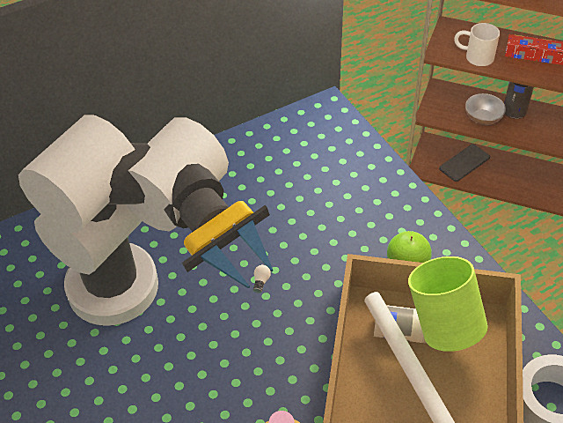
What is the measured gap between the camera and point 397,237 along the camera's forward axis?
1.32m

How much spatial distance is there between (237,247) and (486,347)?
42.9cm

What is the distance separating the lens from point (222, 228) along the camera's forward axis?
1084mm

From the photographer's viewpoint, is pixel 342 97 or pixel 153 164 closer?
pixel 153 164

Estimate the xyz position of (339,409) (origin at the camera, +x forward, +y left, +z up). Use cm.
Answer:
(119.8, -8.4, -28.2)

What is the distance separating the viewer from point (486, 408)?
1.19 m

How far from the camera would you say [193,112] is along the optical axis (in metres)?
1.50

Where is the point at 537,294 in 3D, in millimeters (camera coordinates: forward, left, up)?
(2185, -666, -217)

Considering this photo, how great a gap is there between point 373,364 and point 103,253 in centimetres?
42.6

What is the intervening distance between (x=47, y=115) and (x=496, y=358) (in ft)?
2.60

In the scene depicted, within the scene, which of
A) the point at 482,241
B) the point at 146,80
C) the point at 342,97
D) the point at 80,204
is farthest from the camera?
the point at 482,241

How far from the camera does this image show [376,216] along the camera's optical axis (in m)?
1.43

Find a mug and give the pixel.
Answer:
(450, 309)

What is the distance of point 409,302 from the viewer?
1.31 metres

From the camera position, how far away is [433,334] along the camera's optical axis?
116.0 centimetres

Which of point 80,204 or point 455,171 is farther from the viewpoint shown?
point 455,171

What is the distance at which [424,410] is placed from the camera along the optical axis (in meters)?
1.19

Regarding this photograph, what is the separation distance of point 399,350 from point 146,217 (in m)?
0.40
